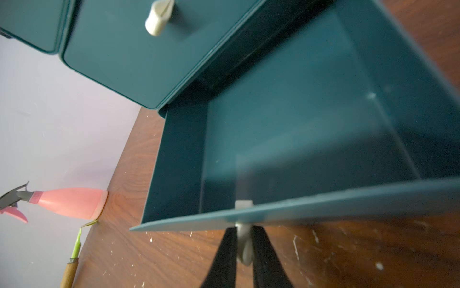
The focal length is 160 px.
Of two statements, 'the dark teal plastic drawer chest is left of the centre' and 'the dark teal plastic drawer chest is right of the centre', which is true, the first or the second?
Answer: the second
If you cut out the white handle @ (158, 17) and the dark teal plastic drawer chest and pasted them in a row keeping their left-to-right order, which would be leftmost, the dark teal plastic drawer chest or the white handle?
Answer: the white handle
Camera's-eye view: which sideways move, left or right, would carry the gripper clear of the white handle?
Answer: right
